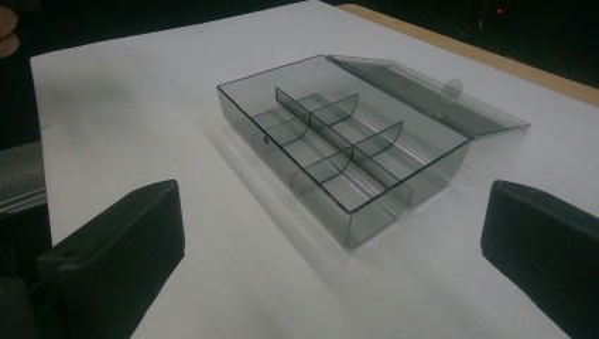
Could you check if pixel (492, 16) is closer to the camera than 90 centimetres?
No
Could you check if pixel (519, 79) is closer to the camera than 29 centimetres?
No
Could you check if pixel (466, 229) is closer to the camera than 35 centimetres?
Yes
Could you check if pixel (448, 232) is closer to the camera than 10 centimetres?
No
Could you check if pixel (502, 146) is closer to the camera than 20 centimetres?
No
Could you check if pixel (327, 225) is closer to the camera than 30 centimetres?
Yes
